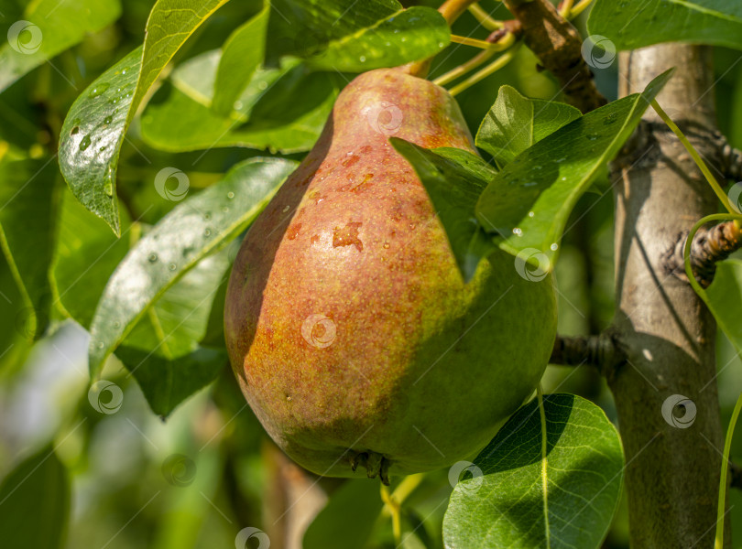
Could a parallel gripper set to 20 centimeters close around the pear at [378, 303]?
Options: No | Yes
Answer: Yes
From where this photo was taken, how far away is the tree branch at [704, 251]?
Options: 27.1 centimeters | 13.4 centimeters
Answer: 27.1 centimeters
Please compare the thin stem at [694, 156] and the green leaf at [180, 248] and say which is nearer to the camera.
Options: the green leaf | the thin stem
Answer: the thin stem
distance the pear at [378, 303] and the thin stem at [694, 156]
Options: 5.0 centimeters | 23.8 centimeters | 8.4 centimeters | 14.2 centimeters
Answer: 8.4 centimeters
